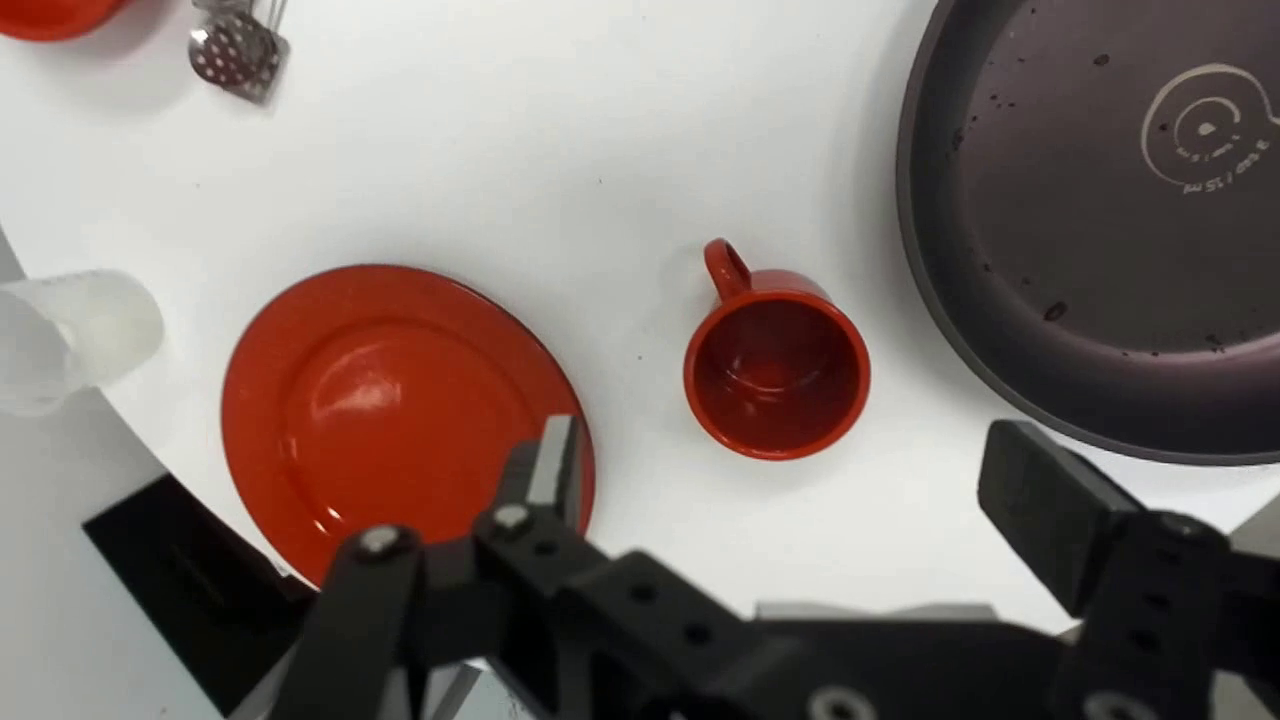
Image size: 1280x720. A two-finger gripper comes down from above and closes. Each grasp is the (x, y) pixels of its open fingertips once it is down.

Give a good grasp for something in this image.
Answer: [[653, 355], [742, 364]]

